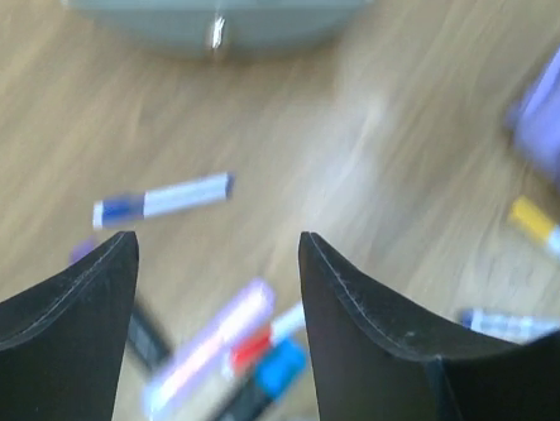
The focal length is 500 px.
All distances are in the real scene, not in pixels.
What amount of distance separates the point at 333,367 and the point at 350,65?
352mm

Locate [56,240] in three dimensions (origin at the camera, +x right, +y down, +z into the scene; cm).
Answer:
(-18.0, 2.5, 38.6)

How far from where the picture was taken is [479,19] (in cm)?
42.3

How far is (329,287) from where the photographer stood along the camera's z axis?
104 millimetres

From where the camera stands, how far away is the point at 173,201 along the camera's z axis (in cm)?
38.6

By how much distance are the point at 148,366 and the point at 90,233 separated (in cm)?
11.4

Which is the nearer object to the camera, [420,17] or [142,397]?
[142,397]

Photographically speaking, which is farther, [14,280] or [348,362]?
[14,280]

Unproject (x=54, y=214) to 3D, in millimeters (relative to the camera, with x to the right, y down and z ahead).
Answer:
(-184, 3, 391)

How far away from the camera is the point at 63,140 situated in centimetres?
40.5

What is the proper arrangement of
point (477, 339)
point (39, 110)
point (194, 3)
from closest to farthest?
point (477, 339)
point (194, 3)
point (39, 110)

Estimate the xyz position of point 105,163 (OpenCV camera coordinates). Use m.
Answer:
(-0.145, -0.039, 0.400)

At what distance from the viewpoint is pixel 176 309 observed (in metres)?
0.37

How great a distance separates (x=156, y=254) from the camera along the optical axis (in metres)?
0.38

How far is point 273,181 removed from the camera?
1.295 ft

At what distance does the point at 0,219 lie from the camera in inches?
15.39

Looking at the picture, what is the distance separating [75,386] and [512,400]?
0.08m

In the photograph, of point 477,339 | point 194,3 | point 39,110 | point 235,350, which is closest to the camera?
point 477,339

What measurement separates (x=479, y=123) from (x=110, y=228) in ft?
1.00

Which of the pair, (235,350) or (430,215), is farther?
(430,215)

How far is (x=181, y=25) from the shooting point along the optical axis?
14.12 inches

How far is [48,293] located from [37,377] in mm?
22

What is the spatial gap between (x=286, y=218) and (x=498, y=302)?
16.4cm
